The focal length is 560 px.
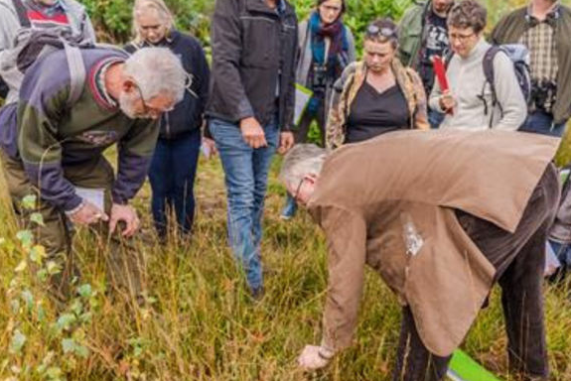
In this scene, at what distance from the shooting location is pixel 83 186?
9.05 ft

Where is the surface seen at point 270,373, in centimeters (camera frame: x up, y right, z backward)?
(-71, -6, -219)

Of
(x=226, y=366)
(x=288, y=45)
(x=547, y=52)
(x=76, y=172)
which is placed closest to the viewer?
(x=226, y=366)

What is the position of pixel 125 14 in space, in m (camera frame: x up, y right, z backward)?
(2.38, -2.16, -7.39)

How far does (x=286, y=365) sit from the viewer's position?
239cm

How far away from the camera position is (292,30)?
328 cm

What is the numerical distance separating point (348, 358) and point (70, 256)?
59.3 inches

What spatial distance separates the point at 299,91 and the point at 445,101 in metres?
1.09

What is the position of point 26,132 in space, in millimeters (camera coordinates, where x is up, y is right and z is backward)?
(246, -1100, -2324)

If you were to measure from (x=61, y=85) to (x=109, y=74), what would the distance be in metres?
0.20

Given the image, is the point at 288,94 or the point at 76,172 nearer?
the point at 76,172

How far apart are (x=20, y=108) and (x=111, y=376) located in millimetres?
1217

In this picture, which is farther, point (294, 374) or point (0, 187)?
point (0, 187)

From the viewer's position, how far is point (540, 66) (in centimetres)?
393

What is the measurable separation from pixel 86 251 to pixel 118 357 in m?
0.83

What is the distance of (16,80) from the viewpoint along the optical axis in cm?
273

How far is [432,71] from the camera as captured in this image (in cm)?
407

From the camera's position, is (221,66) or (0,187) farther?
(0,187)

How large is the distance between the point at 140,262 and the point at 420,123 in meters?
1.87

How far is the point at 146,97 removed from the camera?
2141 mm

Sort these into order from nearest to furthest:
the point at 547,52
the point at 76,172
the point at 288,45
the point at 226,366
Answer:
the point at 226,366 → the point at 76,172 → the point at 288,45 → the point at 547,52

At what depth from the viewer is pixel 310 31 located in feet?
13.7

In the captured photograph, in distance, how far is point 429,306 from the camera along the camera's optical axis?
1.90 metres
